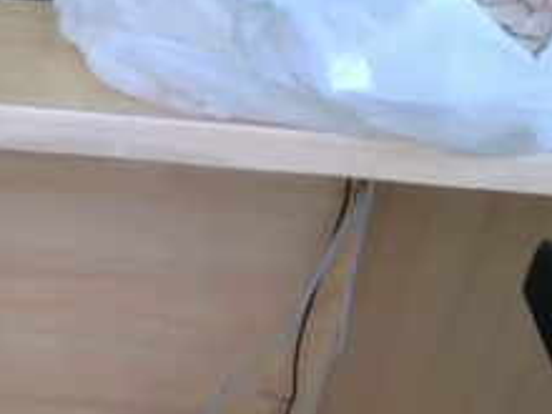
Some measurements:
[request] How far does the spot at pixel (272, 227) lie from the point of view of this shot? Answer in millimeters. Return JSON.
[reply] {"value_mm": 941}
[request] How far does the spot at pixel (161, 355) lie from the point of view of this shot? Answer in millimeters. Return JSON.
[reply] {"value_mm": 1031}
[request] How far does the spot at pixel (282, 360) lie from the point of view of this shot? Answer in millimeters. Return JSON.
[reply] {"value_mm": 1038}
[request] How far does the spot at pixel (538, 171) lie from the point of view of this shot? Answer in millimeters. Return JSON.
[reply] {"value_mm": 344}
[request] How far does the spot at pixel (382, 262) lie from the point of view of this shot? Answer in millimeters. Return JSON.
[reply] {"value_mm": 845}
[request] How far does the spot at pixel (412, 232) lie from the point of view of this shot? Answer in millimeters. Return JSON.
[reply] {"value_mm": 777}
